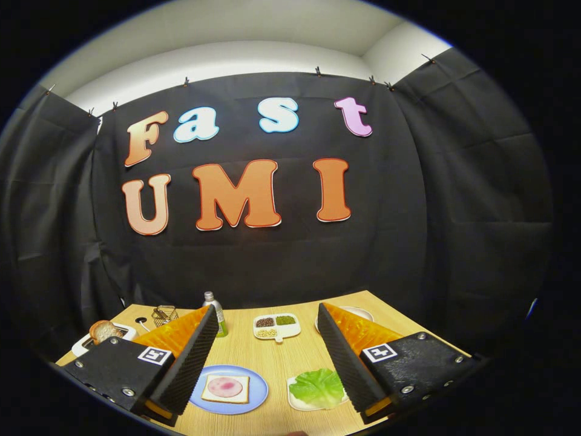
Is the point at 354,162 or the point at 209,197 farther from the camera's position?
the point at 354,162

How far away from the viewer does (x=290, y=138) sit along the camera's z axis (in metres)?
0.805

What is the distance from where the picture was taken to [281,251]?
0.824 metres

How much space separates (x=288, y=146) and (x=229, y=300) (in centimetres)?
83.6

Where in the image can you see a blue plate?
(256,396)

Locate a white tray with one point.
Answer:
(292, 399)

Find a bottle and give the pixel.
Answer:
[221,322]

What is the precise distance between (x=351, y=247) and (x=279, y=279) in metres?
0.362

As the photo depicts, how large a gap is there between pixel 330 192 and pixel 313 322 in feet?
1.976

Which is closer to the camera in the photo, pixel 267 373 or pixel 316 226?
pixel 267 373

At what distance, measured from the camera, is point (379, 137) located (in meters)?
0.858

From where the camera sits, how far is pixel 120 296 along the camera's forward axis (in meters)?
0.723

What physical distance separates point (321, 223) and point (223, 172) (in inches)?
18.93

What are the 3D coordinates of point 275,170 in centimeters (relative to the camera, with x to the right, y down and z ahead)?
(-5.8, -22.6, 80.1)

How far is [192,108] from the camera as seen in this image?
29.53 inches

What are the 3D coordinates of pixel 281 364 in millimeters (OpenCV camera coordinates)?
(-9, 451, 394)

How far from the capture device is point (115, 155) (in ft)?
2.358

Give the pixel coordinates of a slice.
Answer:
(102, 330)

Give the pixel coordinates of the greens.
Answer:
[318, 387]

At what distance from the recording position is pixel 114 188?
0.745 metres

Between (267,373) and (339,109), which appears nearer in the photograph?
(267,373)

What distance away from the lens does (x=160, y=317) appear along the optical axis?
17.42 inches

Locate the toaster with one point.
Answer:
[84,345]
